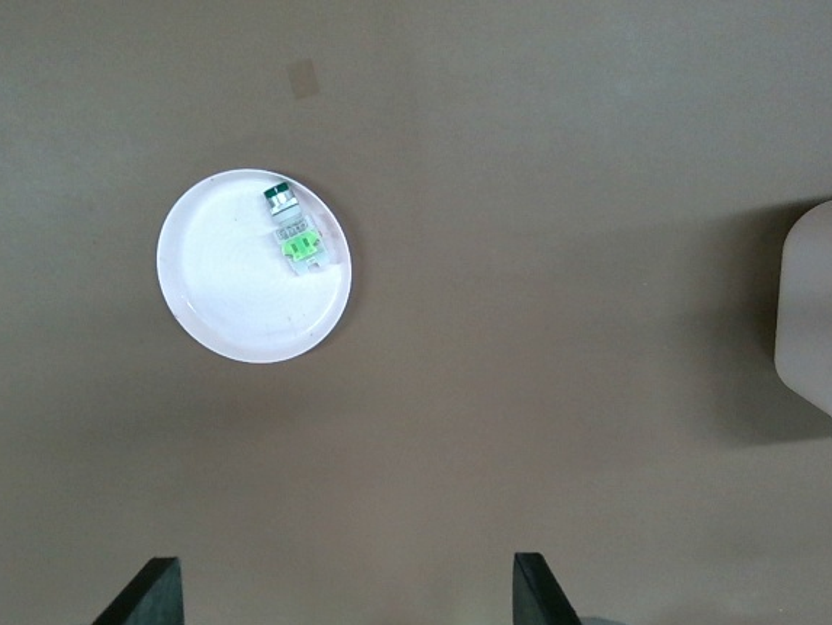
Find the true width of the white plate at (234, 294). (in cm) Approx. 19 cm.
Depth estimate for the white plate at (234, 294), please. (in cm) Approx. 56 cm.
